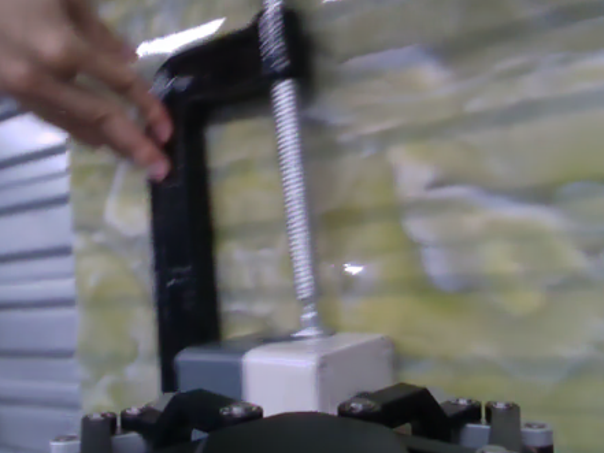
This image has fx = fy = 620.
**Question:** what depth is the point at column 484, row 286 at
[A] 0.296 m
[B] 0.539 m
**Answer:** A

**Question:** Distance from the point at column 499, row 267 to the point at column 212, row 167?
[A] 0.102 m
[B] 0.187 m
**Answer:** B

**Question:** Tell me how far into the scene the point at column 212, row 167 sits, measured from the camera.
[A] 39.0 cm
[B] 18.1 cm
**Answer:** A

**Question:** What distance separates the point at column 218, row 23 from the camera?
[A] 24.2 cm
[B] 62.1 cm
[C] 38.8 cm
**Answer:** C

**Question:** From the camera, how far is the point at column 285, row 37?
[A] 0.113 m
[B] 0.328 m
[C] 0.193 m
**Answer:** B

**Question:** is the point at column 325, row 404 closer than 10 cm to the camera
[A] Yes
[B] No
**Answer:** B

